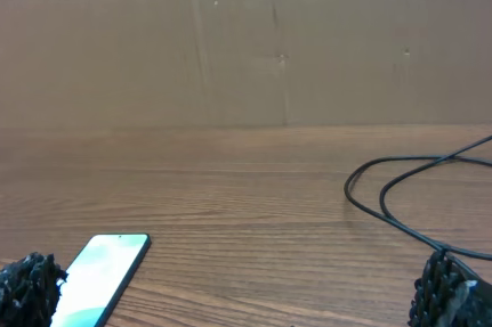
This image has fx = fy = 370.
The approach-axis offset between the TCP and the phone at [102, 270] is 214 millimetres.
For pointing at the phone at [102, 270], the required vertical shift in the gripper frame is down.
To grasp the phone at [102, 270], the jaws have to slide left.
